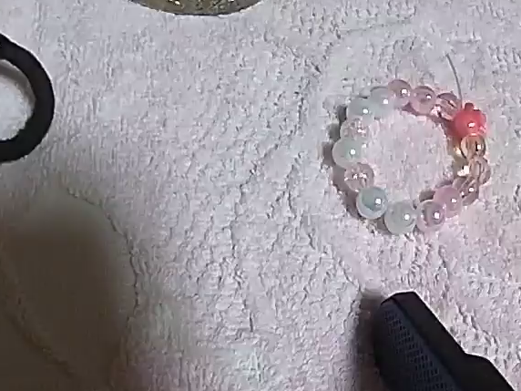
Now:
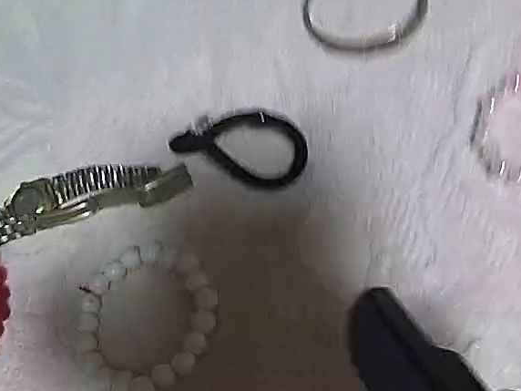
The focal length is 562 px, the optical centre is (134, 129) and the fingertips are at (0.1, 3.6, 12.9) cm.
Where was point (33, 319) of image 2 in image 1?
out of view
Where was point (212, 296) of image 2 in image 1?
out of view
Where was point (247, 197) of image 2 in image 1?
out of view
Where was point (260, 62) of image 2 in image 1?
out of view
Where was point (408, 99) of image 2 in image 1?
[231, 78]
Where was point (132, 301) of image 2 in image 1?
out of view
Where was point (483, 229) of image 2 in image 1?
[337, 292]
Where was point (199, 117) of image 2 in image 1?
out of view
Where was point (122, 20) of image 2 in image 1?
out of view
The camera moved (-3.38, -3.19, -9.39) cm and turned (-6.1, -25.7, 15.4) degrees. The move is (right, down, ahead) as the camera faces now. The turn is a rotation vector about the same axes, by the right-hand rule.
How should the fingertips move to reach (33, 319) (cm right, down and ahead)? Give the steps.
Match in image 1: out of view, so can't triangulate
Estimated depth ≈ 25.5 cm
Right of the camera ≈ -4.8 cm
Down from the camera ≈ 9.1 cm
Offset = (right, down, depth) - fingertips = (-4.8, 9.1, 25.5) - (0.1, 3.6, 12.9) = (-4.9, 5.5, 12.6) cm
Would the fingertips close on that exact spot? no
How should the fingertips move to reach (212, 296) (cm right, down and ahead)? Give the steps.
Match in image 1: out of view, so can't triangulate
Estimated depth ≈ 22.0 cm
Right of the camera ≈ 3.2 cm
Down from the camera ≈ 6.8 cm
Offset = (right, down, depth) - fingertips = (3.2, 6.8, 22.0) - (0.1, 3.6, 12.9) = (3.1, 3.2, 9.1) cm
Would the fingertips close on that exact spot? no
